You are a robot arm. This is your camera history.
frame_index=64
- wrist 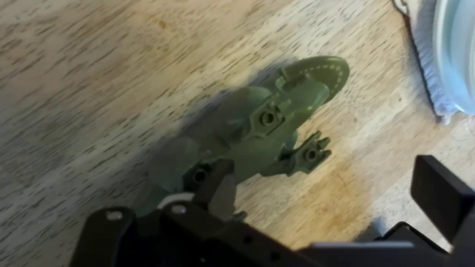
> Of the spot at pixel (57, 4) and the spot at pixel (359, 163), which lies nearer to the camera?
The spot at pixel (57, 4).
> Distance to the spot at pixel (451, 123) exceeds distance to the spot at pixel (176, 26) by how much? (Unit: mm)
129 mm.
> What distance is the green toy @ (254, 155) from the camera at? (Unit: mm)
172 mm.
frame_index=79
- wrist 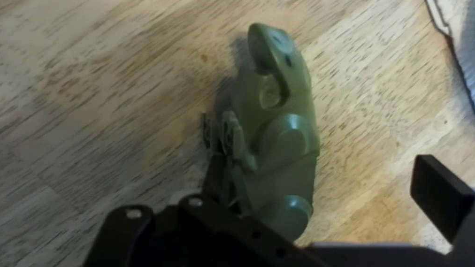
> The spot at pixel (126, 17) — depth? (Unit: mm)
169 mm.
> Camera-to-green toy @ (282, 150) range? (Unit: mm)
160 mm.
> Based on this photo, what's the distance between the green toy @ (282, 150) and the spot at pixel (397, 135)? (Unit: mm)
130 mm.
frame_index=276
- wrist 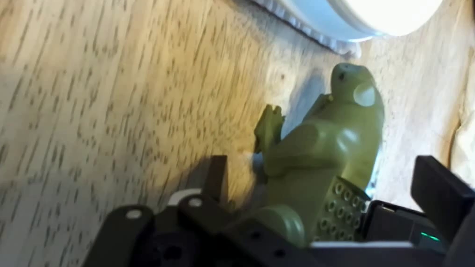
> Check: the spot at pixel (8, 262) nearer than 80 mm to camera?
No.
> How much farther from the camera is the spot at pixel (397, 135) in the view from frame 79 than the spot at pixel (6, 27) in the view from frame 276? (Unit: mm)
138 mm.
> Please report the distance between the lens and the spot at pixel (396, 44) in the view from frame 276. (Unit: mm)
258 mm.
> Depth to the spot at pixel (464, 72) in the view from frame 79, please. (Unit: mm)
246 mm.
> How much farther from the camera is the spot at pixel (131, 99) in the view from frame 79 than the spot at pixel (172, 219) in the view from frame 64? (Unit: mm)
68 mm.
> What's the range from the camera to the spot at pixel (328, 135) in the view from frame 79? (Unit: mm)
227 mm.
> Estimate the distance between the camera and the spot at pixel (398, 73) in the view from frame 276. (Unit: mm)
267 mm.
